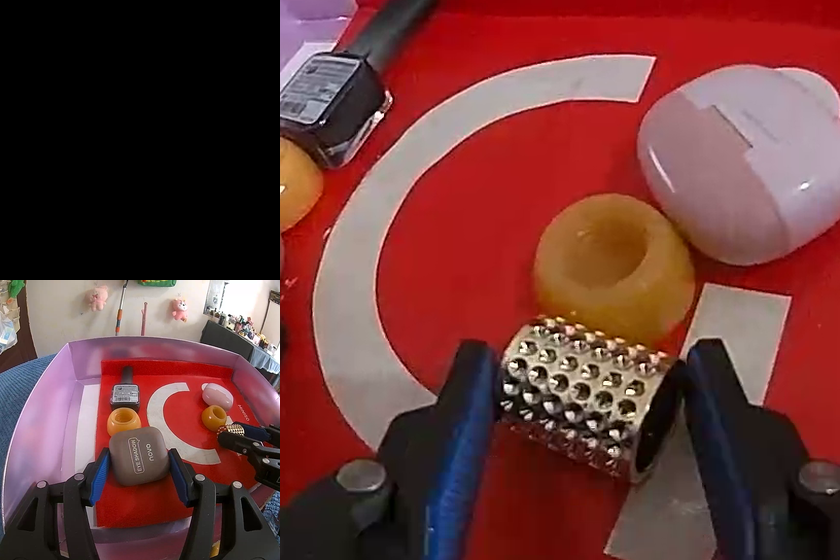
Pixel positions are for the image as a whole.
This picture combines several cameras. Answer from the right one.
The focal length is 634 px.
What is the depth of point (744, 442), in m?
0.086
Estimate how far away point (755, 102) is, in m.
0.141
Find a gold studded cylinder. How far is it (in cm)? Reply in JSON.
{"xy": [587, 394], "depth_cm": 10.9}
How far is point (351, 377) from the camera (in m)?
0.145
